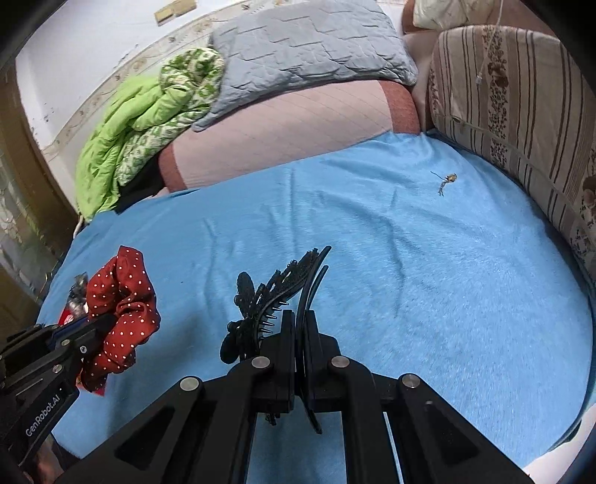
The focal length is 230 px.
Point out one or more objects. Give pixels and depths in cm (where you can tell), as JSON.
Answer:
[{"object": "small earring", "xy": [445, 182], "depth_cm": 33.4}, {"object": "black hair clip", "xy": [276, 294], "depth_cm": 12.8}, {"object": "striped cushion", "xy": [514, 101]}]

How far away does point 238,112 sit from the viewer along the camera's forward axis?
1.705 feet

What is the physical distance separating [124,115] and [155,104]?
0.12 metres

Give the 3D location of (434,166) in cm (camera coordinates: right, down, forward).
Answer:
(28.5, -18.5, 37.5)

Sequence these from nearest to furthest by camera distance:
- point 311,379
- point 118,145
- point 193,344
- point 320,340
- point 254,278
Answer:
point 311,379 → point 320,340 → point 193,344 → point 254,278 → point 118,145

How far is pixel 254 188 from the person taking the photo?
1.602 ft

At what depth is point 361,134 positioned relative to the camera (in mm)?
524

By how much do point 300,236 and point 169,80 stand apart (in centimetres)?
60.5

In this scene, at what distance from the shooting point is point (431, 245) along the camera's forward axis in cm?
25.8

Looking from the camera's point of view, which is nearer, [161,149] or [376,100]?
[376,100]

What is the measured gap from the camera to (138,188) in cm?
65.1

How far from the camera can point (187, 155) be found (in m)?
0.56

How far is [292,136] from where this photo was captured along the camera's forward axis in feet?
1.76

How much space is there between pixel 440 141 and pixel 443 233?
367 millimetres

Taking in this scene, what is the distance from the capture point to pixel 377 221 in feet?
1.03

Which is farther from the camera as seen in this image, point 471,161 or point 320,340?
point 471,161

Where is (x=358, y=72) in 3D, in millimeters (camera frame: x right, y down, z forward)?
(171, -494, 444)

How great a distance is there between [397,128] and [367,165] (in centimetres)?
22.7
